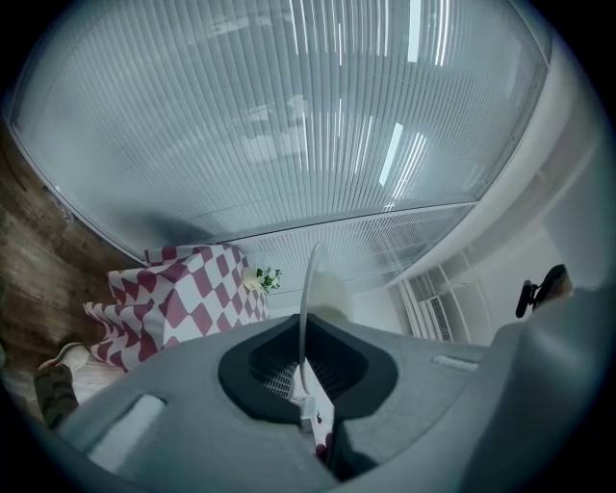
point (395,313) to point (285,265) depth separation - 154 centimetres
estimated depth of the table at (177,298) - 27 centimetres
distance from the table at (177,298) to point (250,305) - 45 centimetres
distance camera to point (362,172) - 47 centimetres
